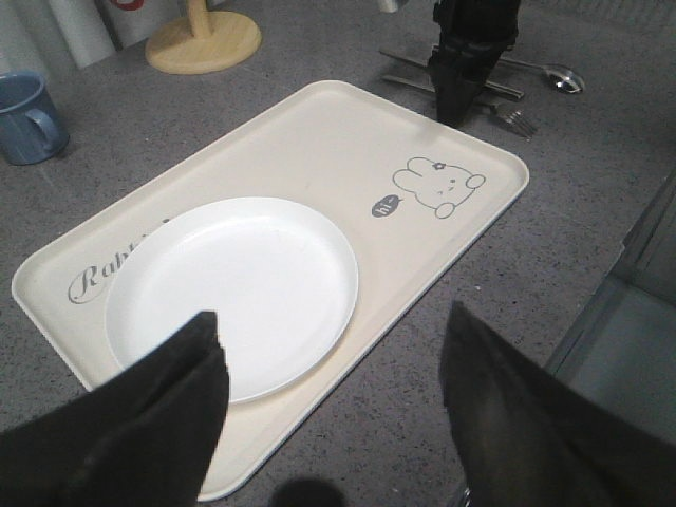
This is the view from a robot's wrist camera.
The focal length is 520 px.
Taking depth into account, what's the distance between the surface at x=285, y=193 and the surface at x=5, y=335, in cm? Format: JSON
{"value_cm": 24.6}
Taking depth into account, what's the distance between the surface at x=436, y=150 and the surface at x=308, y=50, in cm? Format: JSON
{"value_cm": 26.6}
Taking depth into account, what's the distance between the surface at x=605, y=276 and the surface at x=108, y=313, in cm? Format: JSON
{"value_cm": 36.0}
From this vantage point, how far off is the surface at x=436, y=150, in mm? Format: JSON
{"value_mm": 494}
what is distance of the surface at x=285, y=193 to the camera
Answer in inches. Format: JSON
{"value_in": 18.7}
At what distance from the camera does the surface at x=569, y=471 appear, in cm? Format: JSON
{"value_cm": 6.9}
